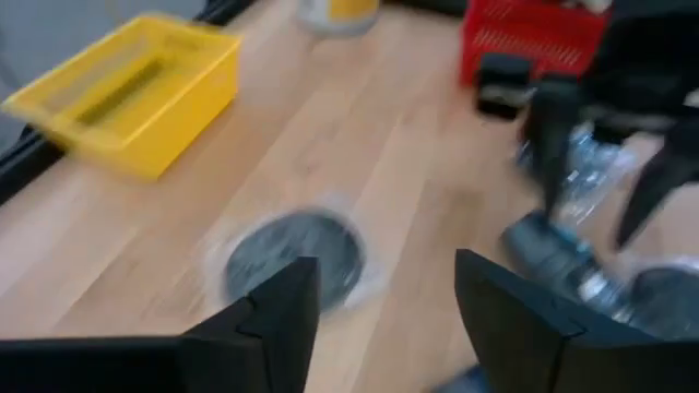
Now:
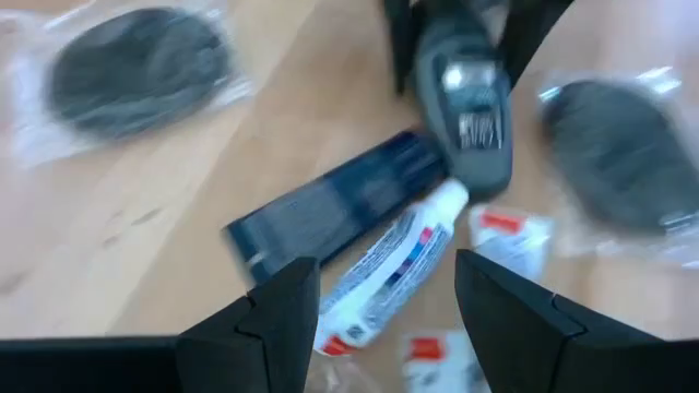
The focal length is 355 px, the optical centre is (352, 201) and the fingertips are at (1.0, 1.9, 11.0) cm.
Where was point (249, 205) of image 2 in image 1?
out of view
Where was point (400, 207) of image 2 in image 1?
out of view
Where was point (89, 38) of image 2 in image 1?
[252, 239]
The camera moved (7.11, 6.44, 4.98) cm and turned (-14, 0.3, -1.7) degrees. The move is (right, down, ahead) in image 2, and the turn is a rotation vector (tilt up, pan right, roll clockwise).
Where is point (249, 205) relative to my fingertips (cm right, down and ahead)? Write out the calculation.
In image 1: out of view, so can't triangulate
Depth ≈ 17.3 cm
Right of the camera = (x - centre x) · depth / focal length = (249 - 352) · 17.3 / 355 = -5.0 cm
Down from the camera = (y - centre y) · depth / focal length = (205 - 201) · 17.3 / 355 = 0.2 cm
Offset = (right, down, depth) - fingertips = (-5.0, 0.2, 17.3) - (1.0, 1.9, 11.0) = (-6.0, -1.7, 6.3) cm
Is that point where the fingertips would close? no
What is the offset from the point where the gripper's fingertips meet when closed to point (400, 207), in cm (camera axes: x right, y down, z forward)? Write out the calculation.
In image 1: out of view, so can't triangulate
Depth ≈ 16.5 cm
Right of the camera = (x - centre x) · depth / focal length = (400 - 352) · 16.5 / 355 = 2.2 cm
Down from the camera = (y - centre y) · depth / focal length = (207 - 201) · 16.5 / 355 = 0.3 cm
Offset = (right, down, depth) - fingertips = (2.2, 0.3, 16.5) - (1.0, 1.9, 11.0) = (1.2, -1.6, 5.5) cm
Is that point where the fingertips would close? no
